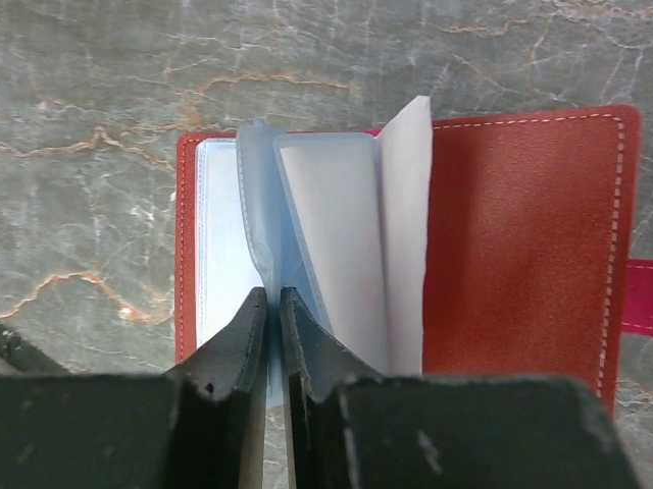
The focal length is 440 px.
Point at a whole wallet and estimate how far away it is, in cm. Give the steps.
Location: (480, 203)
Opposite edges: (177, 237), (628, 257)
Span in the image = √((628 − 177)² + (257 − 237)²) = 451 px
Physical span ≈ 15.8 cm
Distance = focal length × physical span ÷ span in the image = 440 × 15.8 ÷ 451 = 15.4 cm
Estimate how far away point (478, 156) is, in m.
0.14
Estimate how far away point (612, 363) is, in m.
0.13
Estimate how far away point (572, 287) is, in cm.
13.4
